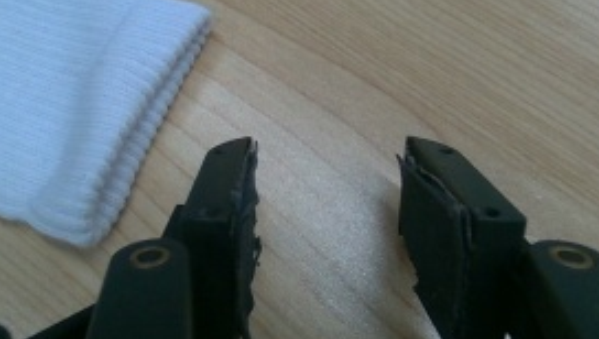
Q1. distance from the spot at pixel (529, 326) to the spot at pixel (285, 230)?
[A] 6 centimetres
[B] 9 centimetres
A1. [A]

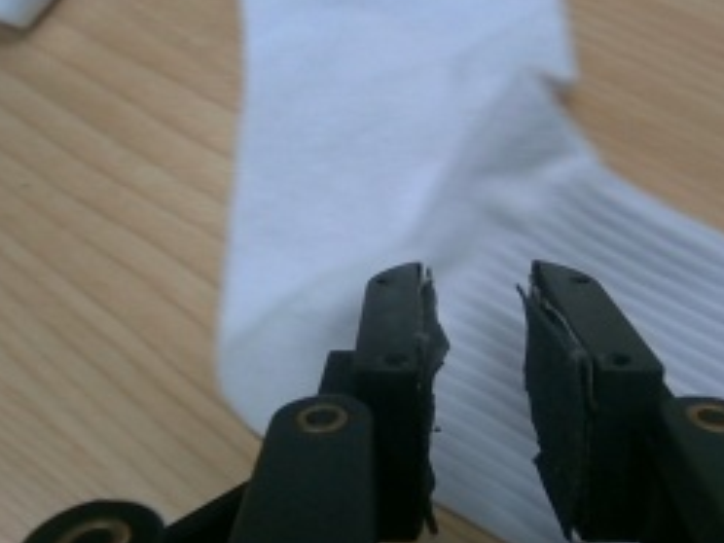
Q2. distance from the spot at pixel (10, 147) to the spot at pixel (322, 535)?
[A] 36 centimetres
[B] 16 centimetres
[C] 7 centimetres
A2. [B]

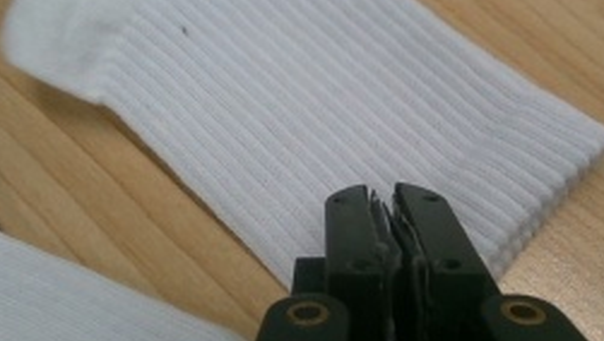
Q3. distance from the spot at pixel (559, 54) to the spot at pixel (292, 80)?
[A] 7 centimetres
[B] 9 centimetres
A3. [A]

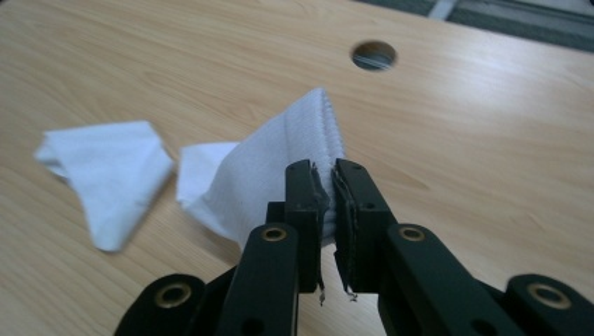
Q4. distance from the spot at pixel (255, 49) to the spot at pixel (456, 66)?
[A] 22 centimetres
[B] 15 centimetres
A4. [A]

